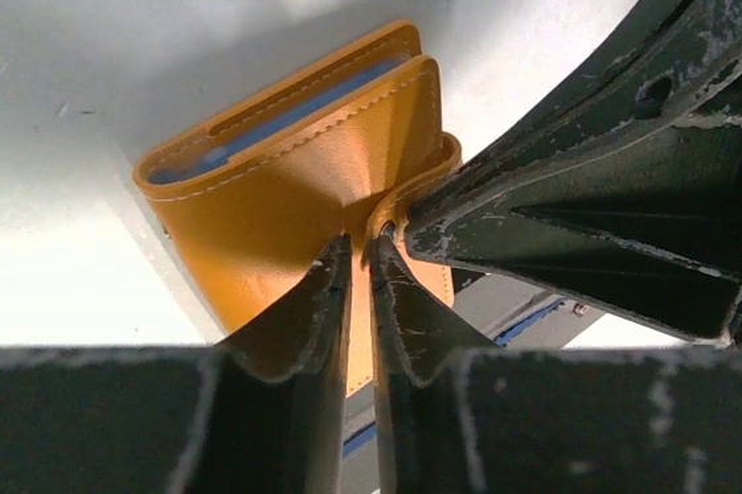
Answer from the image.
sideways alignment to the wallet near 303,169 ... 12 mm to the left
